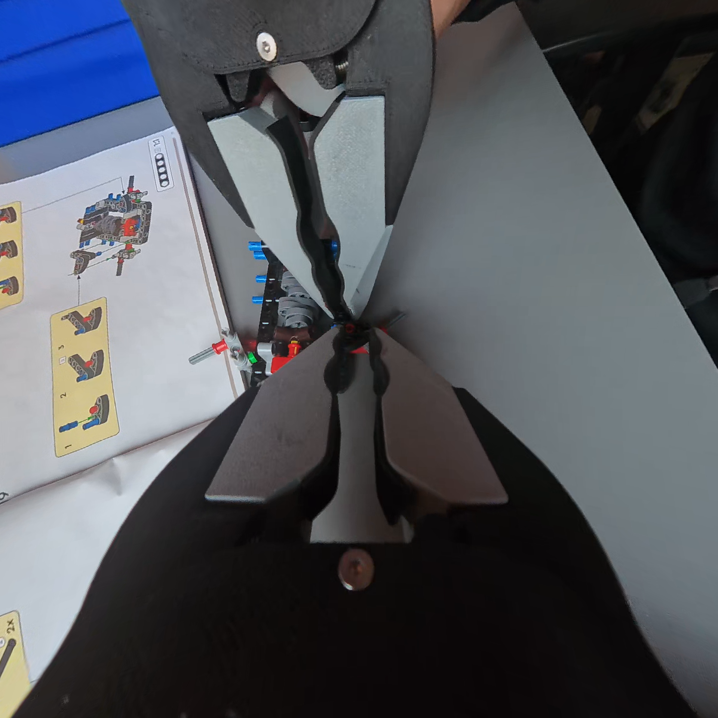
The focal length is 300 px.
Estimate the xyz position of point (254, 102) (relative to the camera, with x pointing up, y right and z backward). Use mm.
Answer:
(94, -38, -111)

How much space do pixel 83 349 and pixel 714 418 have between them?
370 mm

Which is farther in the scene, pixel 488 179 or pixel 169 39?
pixel 488 179

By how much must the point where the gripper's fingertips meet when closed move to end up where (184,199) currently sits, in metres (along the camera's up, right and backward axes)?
(0.107, -0.134, -0.079)

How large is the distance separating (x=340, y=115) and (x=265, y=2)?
3.0cm

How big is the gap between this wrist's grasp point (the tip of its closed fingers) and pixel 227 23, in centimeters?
11.0

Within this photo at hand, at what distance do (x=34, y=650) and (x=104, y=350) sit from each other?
15.5cm

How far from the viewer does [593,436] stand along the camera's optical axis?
0.523 feet

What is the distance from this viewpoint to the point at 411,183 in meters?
0.221

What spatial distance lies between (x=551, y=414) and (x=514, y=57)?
296 mm

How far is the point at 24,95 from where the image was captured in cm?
25.0

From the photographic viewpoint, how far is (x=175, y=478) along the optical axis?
6.8 centimetres

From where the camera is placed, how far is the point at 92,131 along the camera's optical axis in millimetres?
273

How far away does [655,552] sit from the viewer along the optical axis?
14.2 cm

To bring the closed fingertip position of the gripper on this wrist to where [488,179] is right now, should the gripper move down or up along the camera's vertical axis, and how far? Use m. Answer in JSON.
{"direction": "up", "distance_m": 0.114}

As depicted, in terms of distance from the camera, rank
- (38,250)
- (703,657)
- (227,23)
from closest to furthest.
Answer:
1. (227,23)
2. (703,657)
3. (38,250)

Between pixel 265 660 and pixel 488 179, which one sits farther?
pixel 488 179

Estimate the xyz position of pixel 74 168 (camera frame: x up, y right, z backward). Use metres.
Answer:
(0.160, -0.239, -0.253)

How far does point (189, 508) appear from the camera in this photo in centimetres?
6.2

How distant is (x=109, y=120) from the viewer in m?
0.275

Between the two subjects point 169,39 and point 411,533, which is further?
point 411,533

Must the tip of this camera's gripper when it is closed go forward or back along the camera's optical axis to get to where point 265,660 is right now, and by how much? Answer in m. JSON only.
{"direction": "back", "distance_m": 0.111}

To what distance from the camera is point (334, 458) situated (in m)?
0.077

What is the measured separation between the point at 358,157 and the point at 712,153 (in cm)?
24.9

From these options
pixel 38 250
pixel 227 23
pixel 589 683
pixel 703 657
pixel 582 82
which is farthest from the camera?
pixel 582 82

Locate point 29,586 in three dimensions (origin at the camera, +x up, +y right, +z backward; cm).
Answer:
(-11.4, -16.5, -15.1)

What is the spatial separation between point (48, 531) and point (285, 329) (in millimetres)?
161
